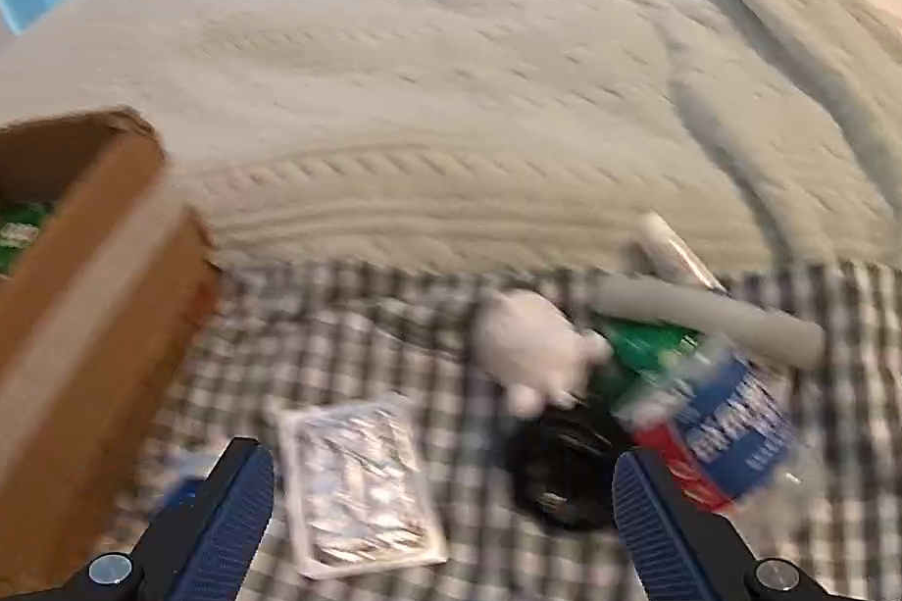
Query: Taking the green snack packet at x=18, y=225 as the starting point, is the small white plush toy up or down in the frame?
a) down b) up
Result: a)
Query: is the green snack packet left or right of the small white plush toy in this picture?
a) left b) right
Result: a)
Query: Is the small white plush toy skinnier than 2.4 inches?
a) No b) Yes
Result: b)
